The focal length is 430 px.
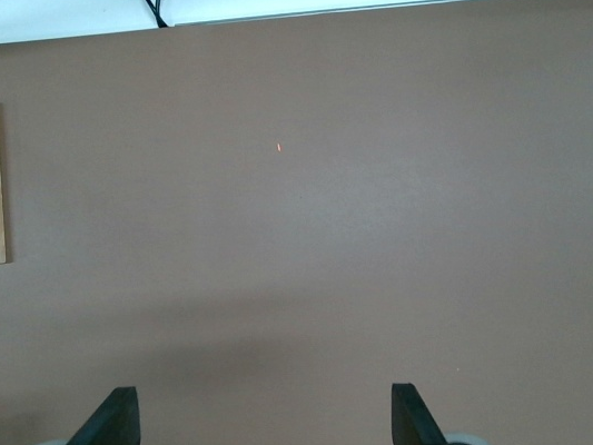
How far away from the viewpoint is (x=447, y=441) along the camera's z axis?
0.373 ft

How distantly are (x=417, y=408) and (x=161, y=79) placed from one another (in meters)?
0.63

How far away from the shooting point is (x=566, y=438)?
23.91 inches

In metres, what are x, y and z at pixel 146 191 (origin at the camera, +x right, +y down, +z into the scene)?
(-0.221, -0.045, 0.633)

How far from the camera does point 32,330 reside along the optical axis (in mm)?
622

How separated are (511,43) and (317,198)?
36.8 centimetres

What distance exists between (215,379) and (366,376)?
0.22m

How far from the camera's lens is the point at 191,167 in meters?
0.64

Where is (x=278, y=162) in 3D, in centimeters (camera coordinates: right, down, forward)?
(-2.6, -8.7, 63.4)

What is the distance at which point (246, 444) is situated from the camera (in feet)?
2.00

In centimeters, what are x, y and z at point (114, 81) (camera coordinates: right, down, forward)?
(-27.2, -21.0, 64.4)

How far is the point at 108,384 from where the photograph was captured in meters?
0.62

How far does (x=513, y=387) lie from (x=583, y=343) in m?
0.12

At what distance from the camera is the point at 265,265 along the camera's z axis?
2.053ft

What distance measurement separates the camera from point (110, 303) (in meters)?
0.62

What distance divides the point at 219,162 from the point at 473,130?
0.38 m

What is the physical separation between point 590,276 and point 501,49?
35.8cm

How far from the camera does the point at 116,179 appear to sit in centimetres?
63.5
